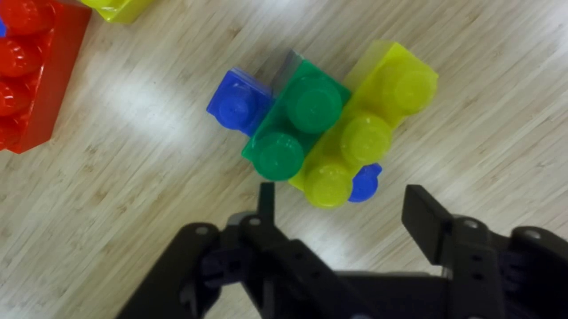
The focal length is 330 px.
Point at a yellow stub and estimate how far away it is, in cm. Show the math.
Position in the image: (391, 81)
Edges: (305, 194), (414, 56)
Span in the image = sqrt((414 - 305)^2 + (194 - 56)^2) = 176 px
Actual span ≈ 8.7 cm
Depth = focal length * actual span / span in the image = 330 * 8.7 / 176 = 16.3 cm
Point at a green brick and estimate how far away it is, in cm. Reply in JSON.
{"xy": [304, 113], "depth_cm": 15.3}
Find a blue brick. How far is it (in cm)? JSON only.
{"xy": [239, 106], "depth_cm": 18.9}
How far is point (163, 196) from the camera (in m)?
0.32
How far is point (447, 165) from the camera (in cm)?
31.2
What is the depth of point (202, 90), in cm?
28.1
